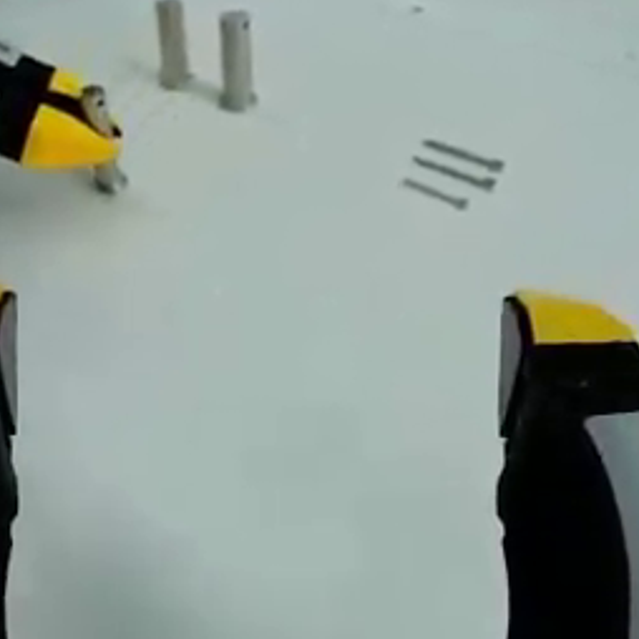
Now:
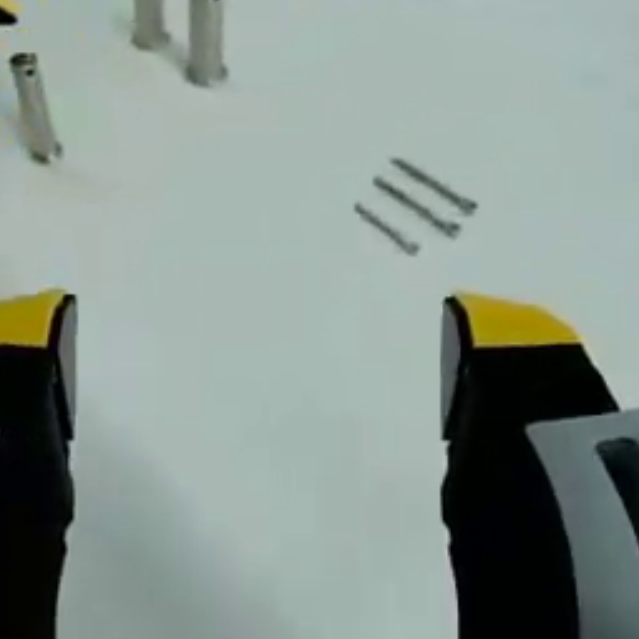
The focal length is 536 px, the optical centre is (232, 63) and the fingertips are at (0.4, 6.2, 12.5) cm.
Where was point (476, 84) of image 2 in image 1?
[473, 74]
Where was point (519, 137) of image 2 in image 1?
[521, 108]
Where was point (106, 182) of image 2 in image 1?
[170, 204]
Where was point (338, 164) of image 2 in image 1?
[377, 154]
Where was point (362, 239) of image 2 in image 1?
[412, 207]
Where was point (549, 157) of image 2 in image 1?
[550, 120]
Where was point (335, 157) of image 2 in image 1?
[373, 149]
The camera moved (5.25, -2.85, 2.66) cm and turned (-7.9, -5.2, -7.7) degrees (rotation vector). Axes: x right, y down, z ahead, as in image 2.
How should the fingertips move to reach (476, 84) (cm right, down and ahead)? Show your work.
Match in image 1: (473, 74)
Lens distortion: significant, but it mostly cancels in the depth
Corrected for the turn = (473, 74) rotated by (7.9, 5.2, 7.7) degrees = (536, 36)
Parallax in x = 536 - 476 = 60 px
Pixels from centre = 536 - 232 = 304 px
Depth = (focal length × move right - pixels from centre × move ahead) / parallax = (536 × 5.25 - 304 × 2.66) / 60 = (2814 - 808.64) / 60 = 2005.36 / 60 = 33.4 cm
Right of the camera ≈ 16.4 cm
Down from the camera ≈ 1.4 cm
Offset = (right, down, depth) - fingertips = (16.4, 1.4, 33.4) - (0.4, 6.2, 12.5) = (16.0, -4.8, 20.9) cm
If I closed now, would that point be between the fingertips? no
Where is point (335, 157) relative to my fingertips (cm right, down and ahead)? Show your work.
Match in image 1: (373, 149)
Lens distortion: small
Corrected for the turn = (373, 149) rotated by (7.9, 5.2, 7.7) degrees = (416, 97)
Parallax in x = 416 - 335 = 81 px
Pixels from centre = 416 - 232 = 184 px
Depth = (focal length × move right - pixels from centre × move ahead) / parallax = (536 × 5.25 - 184 × 2.66) / 81 = (2814 - 489.44) / 81 = 2324.56 / 81 = 28.7 cm
Right of the camera = (x - centre x) × depth / focal length = (335 - 232) × 28.7 / 536 = 5.5 cm
Down from the camera = (y - centre y) × depth / focal length = (157 - 63) × 28.7 / 536 = 5.0 cm
Offset = (right, down, depth) - fingertips = (5.5, 5.0, 28.7) - (0.4, 6.2, 12.5) = (5.1, -1.2, 16.2) cm
If I closed now, would that point be between the fingertips? no
